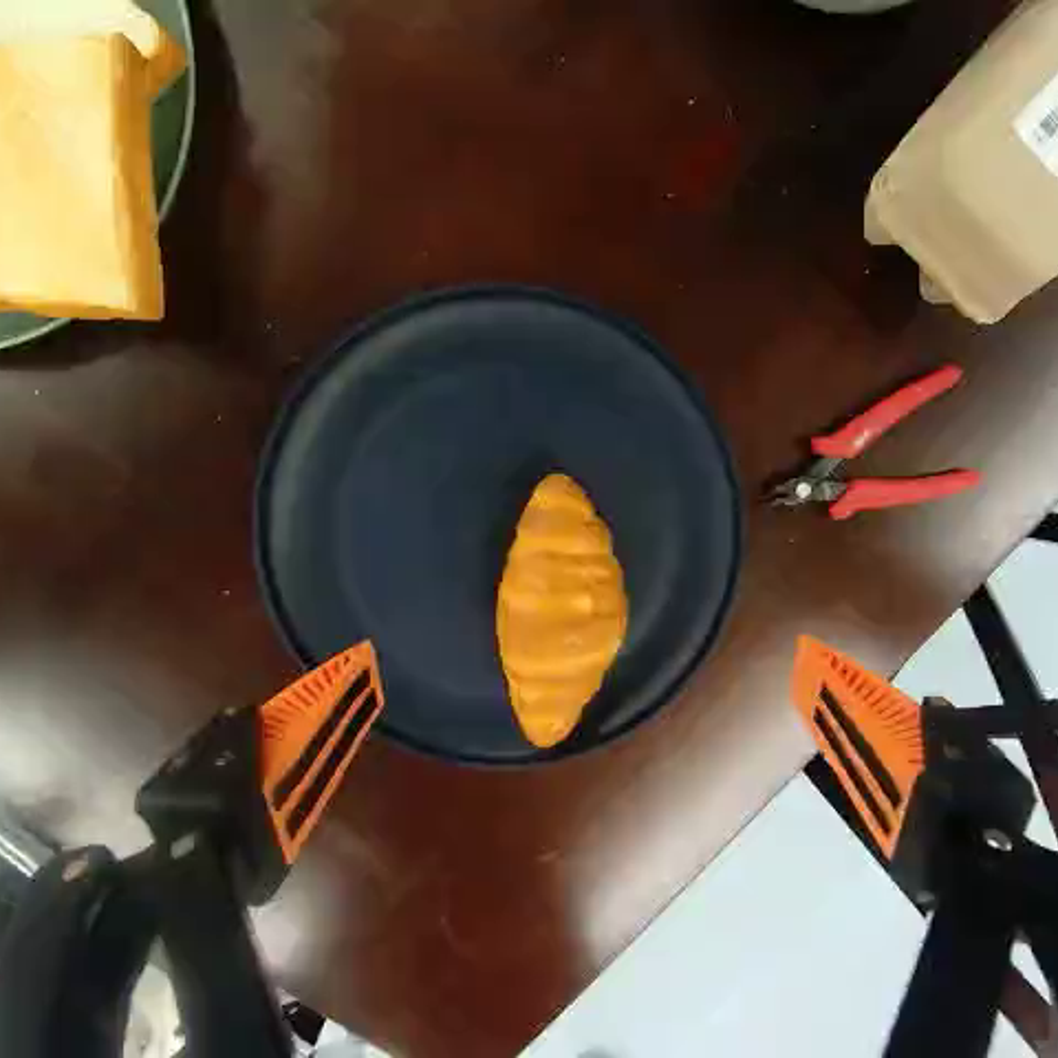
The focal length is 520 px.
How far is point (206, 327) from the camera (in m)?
0.276
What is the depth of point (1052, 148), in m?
0.219
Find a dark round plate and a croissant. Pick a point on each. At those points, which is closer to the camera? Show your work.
Dark round plate: pixel (411, 450), depth ≈ 28.9 cm
Croissant: pixel (560, 600), depth ≈ 25.8 cm
Depths: 25.8 < 28.9
Answer: croissant
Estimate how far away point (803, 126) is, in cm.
27.9
